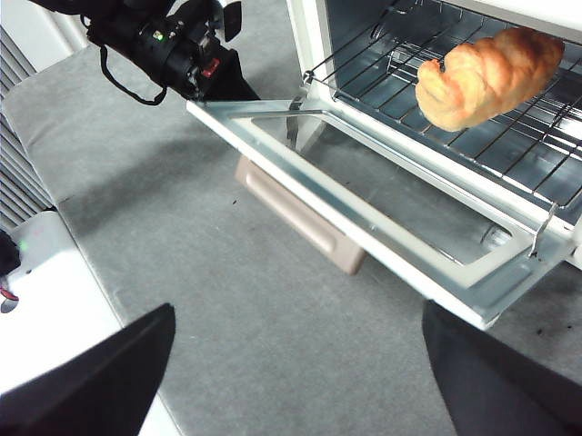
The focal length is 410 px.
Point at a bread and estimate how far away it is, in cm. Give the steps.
Location: (486, 74)
Edges: (476, 41), (506, 112)
Apparent size = sqrt((506 - 476)^2 + (112 - 41)^2) = 77 px
Physical size ≈ 5.8 cm
Distance from the camera = focal length * physical size / apparent size = 410 * 5.8 / 77 = 30.9 cm
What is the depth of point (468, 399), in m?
0.095
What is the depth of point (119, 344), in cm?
9.4
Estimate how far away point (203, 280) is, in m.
0.397
